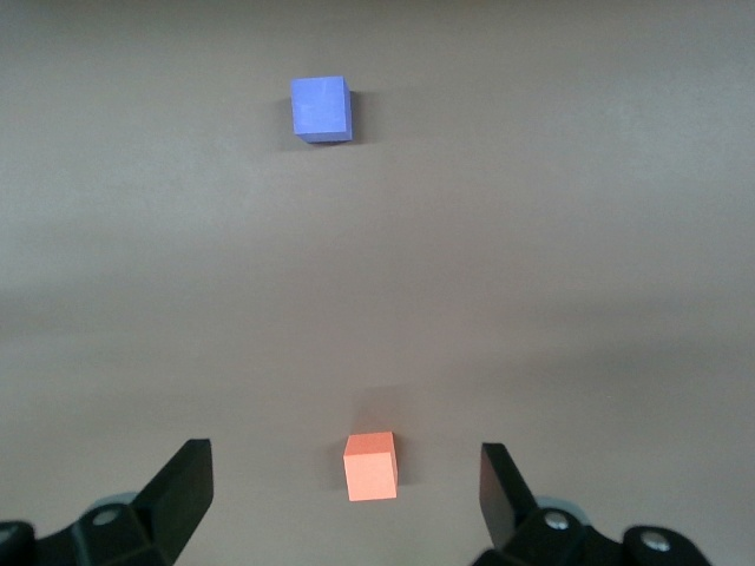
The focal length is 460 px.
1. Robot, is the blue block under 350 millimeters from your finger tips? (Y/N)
N
